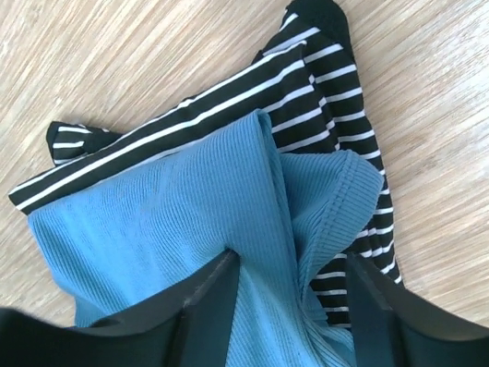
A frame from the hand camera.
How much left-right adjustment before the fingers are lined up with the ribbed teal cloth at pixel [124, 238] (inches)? left 3.1 in
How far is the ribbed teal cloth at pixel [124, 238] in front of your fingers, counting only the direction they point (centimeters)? approx. 1.8 cm
